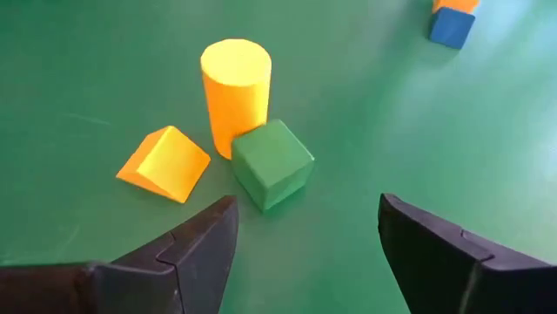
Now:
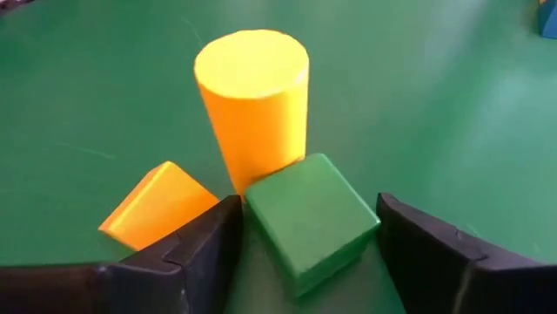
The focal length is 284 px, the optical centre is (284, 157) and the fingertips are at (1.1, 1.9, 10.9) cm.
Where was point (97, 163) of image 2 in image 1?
[100, 129]
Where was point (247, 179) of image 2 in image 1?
[227, 137]
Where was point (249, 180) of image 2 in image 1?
[228, 138]
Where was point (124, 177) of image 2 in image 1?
[126, 139]
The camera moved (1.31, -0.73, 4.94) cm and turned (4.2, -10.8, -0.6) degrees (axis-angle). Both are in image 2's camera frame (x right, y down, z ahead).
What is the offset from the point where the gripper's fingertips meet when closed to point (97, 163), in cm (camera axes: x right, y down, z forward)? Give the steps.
Same point in image 1: (100, 129)
Lens distortion: small
Without the rotation = (100, 129) rotated by (-4.2, 10.8, 0.6) degrees = (169, 150)
Shift in x = 169 - 97 = 72 px
Pixels from centre = 169 - 284 = -115 px
Depth = (focal length × move right - pixels from centre × move ahead) / shift = (284 × 1.31 - (-115) × 4.94) / 72 = (372.04 - (-568.1)) / 72 = 940.14 / 72 = 13.1 cm
Right of the camera = (x - centre x) × depth / focal length = (97 - 284) × 13.1 / 284 = -8.6 cm
Down from the camera = (y - centre y) × depth / focal length = (163 - 157) × 13.1 / 284 = 0.3 cm
Offset = (right, down, depth) - fingertips = (-8.6, 0.3, 13.1) - (1.1, 1.9, 10.9) = (-9.7, -1.6, 2.2) cm
If I closed now, would that point be between the fingertips? no
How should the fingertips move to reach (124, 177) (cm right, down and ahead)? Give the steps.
Same point in image 1: (126, 139)
Lens distortion: small
Without the rotation = (126, 139) rotated by (-4.2, 10.8, 0.6) degrees = (190, 159)
Shift in x = 190 - 124 = 66 px
Pixels from centre = 190 - 284 = -94 px
Depth = (focal length × move right - pixels from centre × move ahead) / shift = (284 × 1.31 - (-94) × 4.94) / 66 = (372.04 - (-464.36)) / 66 = 836.4 / 66 = 12.7 cm
Right of the camera = (x - centre x) × depth / focal length = (124 - 284) × 12.7 / 284 = -7.2 cm
Down from the camera = (y - centre y) × depth / focal length = (177 - 157) × 12.7 / 284 = 0.9 cm
Offset = (right, down, depth) - fingertips = (-7.2, 0.9, 12.7) - (1.1, 1.9, 10.9) = (-8.3, -1.0, 1.8) cm
If I closed now, would that point be between the fingertips? no
